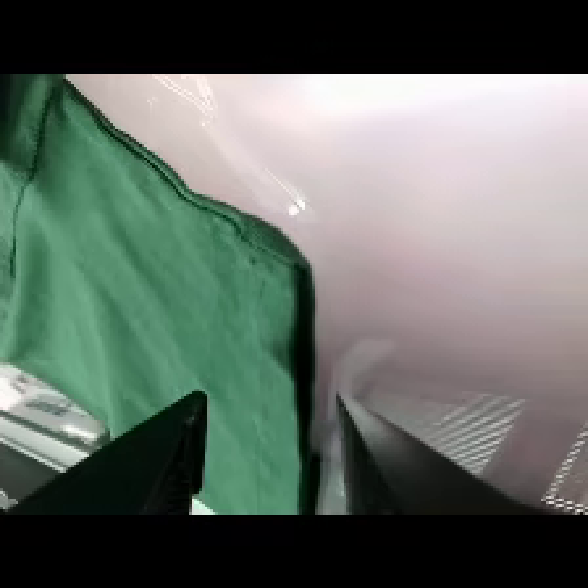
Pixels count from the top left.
How far apart, point to point, are pixel (203, 240) and pixel (568, 279) (centimetres)?
Answer: 9.7 centimetres.
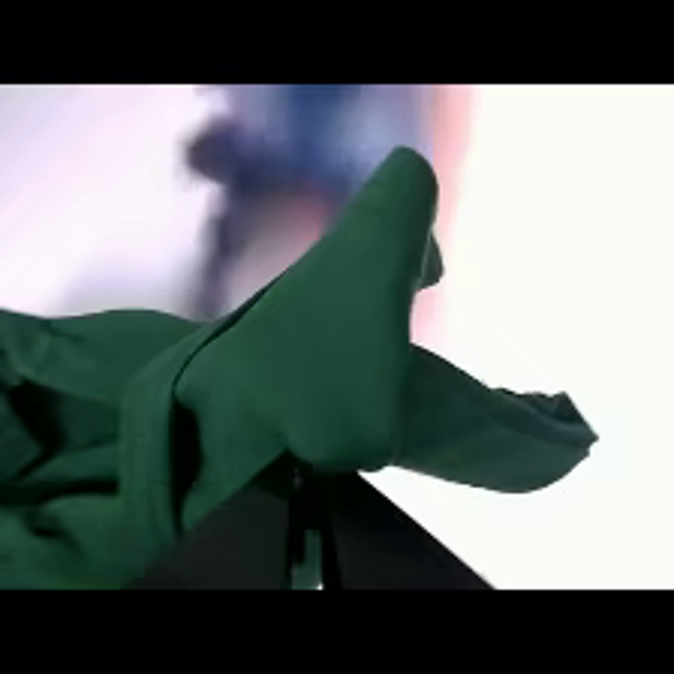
How far apart, point to point, are pixel (606, 365) and pixel (482, 329) (centimetres)?
Answer: 7.0 centimetres.
